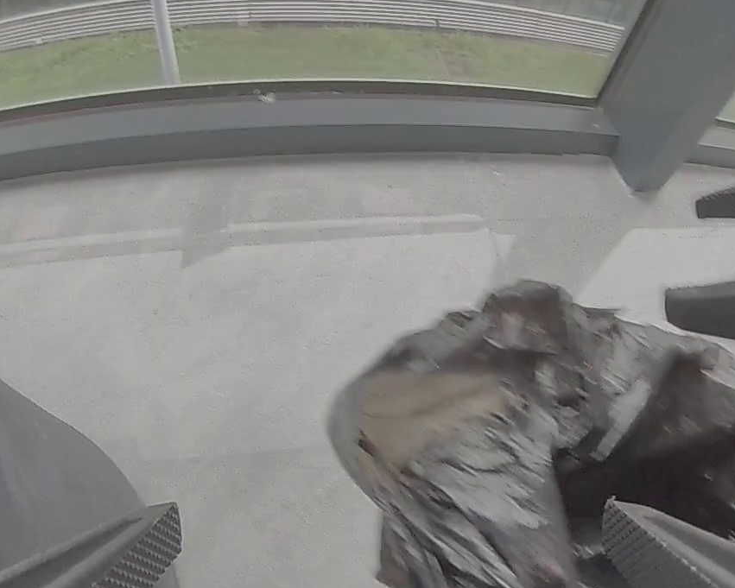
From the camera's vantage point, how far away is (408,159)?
580 mm

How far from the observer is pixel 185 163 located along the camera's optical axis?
533 millimetres

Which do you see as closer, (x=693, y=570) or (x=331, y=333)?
(x=693, y=570)

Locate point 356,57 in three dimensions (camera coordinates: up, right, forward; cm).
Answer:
(31.1, -1.7, 54.8)

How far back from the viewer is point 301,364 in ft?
1.349

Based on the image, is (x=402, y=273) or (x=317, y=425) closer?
(x=317, y=425)

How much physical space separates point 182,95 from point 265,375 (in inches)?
15.26

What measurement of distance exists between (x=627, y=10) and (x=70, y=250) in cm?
79.3

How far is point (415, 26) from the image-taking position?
52.3 cm

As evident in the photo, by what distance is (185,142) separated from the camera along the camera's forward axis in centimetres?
51.5

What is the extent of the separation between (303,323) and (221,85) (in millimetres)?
343

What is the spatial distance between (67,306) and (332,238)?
29.2 centimetres

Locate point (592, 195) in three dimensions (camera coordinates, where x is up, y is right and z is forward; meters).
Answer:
(0.141, 0.323, 0.591)

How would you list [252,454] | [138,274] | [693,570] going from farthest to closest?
[138,274] → [252,454] → [693,570]

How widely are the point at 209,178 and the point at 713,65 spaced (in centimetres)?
64.3

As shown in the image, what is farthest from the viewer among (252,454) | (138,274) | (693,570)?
(138,274)

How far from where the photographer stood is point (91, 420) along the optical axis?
35.7cm

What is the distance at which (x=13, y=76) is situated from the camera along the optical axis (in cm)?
45.8

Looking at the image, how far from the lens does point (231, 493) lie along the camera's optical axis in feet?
1.121

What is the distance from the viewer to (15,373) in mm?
367

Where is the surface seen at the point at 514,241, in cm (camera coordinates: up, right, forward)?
(6.4, 17.8, 52.5)

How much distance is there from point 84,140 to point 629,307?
2.281ft

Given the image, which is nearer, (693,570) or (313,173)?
(693,570)
